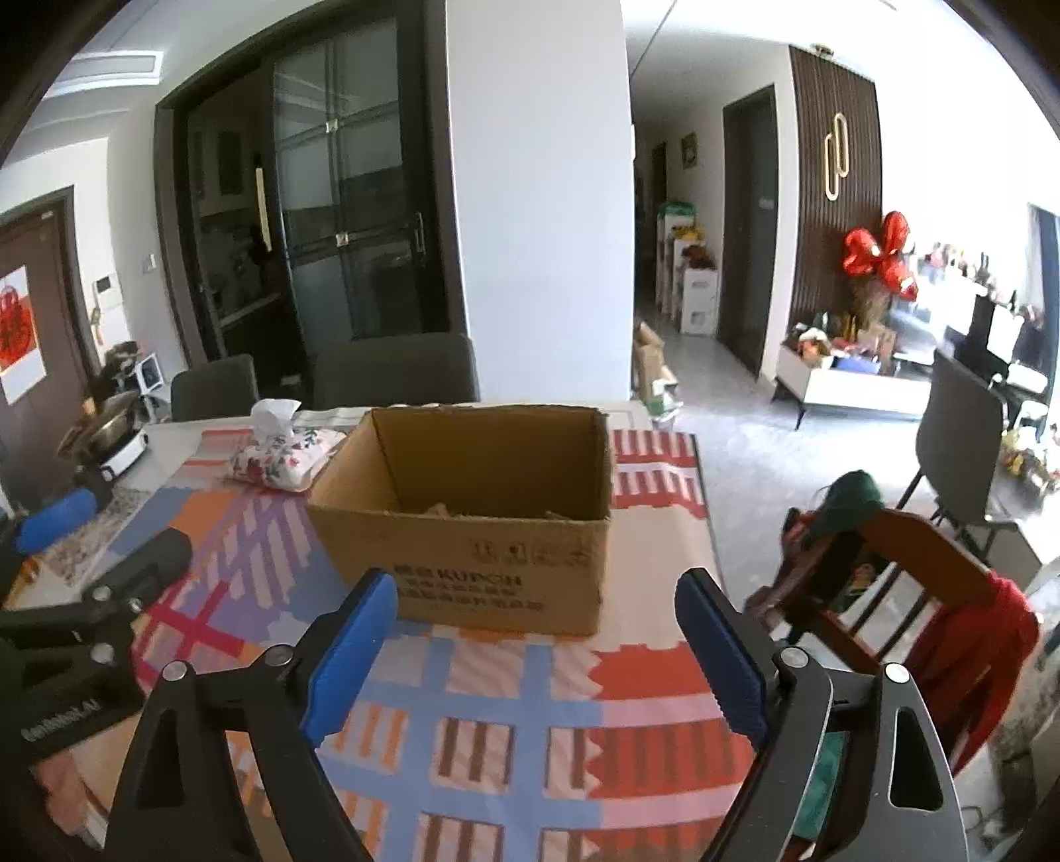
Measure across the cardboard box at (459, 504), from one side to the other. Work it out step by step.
Actual size ≈ 20.2 cm
Edge pixels: (452, 625), (465, 407)
Size in the image = √((465 - 452)² + (625 - 407)²) = 218 px
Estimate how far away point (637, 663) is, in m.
0.311
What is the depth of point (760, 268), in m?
2.414
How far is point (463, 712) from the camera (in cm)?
28.1
